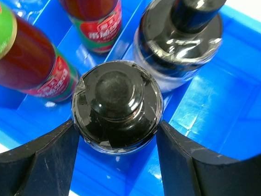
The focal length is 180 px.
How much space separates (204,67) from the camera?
23.3 cm

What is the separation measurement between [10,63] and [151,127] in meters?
0.095

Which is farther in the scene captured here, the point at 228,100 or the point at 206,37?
the point at 228,100

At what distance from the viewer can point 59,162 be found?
0.066 metres

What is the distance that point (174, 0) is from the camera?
0.097 metres

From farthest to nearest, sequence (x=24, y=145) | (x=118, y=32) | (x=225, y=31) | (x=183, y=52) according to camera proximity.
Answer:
(x=118, y=32) > (x=225, y=31) > (x=183, y=52) > (x=24, y=145)

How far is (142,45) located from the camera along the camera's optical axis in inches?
5.00

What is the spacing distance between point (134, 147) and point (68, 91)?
12.0 centimetres

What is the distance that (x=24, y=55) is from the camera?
11.5cm

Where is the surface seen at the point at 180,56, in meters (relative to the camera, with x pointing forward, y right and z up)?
(0.116, 0.031, 0.026)

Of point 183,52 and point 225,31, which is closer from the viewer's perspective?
point 183,52

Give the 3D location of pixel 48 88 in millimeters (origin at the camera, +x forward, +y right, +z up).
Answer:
(159, -73, 9)

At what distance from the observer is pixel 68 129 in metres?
0.106

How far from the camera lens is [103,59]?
0.768ft

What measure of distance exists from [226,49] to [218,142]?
0.108 m

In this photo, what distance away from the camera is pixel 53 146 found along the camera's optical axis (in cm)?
8.6

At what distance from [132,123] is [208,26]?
0.078m
